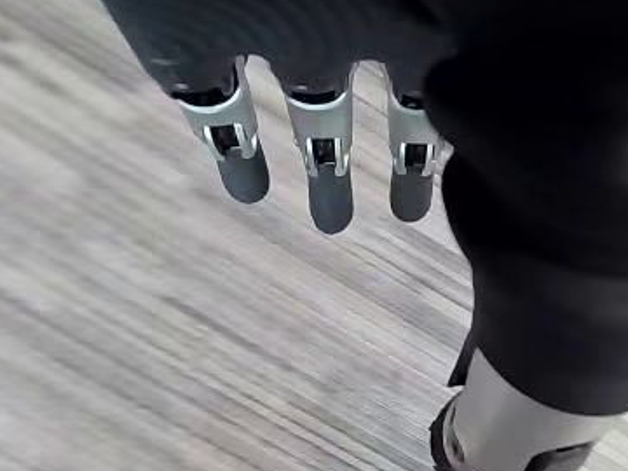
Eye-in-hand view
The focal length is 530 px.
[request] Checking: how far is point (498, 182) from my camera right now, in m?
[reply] From the viewpoint of this photo, point (498, 182) is 0.064 m away.
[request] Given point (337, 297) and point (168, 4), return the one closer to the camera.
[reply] In the depth comparison of point (337, 297) and point (168, 4), the closer one is point (168, 4).
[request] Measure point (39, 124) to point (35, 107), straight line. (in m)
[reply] Measured in 3D, the distance from point (39, 124) to point (35, 107) is 0.020 m.
